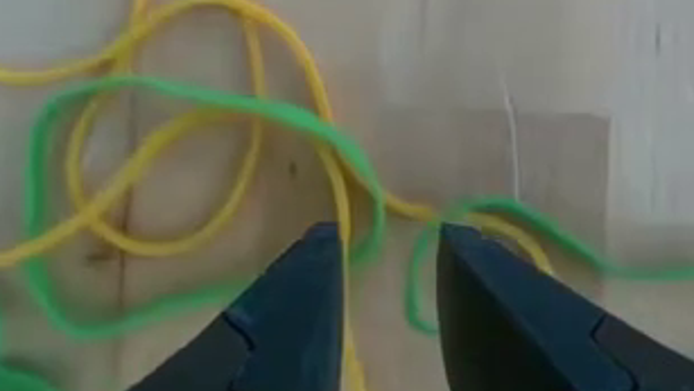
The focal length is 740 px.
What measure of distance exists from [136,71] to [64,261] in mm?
37

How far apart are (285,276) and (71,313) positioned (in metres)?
0.067

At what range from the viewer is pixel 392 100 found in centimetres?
13.5

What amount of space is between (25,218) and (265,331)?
80 mm

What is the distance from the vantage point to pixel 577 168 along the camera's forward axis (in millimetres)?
137

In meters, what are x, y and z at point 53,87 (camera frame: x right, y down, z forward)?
(-0.054, -0.020, 0.132)

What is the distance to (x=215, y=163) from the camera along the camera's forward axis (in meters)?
0.134

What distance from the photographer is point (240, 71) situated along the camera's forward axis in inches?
5.23

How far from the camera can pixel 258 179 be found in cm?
13.5

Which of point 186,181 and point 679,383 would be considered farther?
point 186,181

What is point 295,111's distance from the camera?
0.132 metres

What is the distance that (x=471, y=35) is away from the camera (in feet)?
0.441

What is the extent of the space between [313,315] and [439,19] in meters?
0.076

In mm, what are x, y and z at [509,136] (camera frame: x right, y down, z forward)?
(30, -11, 136)

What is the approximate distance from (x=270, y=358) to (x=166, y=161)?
75 mm

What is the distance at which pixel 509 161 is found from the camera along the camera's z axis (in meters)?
0.137

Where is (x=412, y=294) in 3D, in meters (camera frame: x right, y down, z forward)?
(0.012, 0.018, 0.138)

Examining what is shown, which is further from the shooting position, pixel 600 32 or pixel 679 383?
pixel 600 32

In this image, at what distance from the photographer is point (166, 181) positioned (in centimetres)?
13.4

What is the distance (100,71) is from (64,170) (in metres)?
0.019
